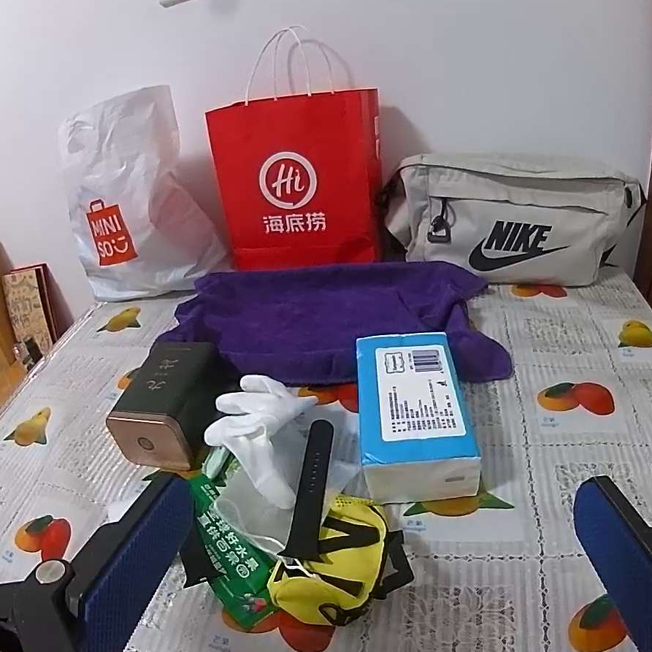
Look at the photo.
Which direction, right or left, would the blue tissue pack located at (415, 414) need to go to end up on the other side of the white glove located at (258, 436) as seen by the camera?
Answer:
Left.
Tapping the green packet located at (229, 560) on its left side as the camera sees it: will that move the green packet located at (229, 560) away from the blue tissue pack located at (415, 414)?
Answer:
No.
